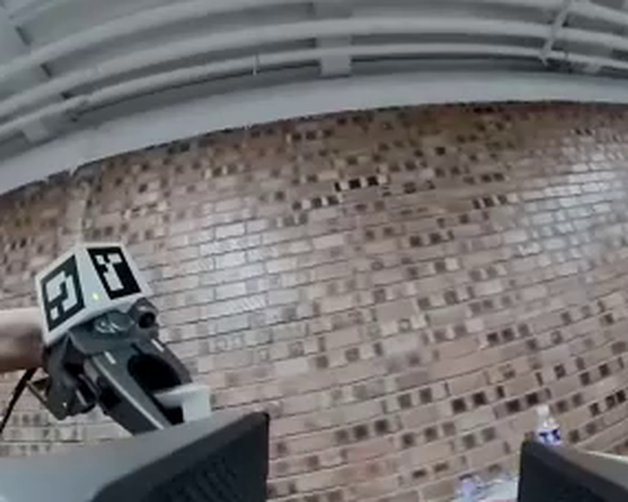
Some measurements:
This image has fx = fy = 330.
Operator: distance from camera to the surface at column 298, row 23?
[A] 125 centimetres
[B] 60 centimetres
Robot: A
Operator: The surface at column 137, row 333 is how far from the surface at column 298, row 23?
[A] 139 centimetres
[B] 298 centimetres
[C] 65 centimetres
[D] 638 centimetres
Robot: A
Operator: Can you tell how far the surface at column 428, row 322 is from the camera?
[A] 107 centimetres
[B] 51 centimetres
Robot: A
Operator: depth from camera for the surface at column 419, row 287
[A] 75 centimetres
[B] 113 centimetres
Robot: B
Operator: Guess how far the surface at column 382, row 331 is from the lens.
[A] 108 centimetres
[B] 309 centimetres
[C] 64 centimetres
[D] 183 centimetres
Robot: A
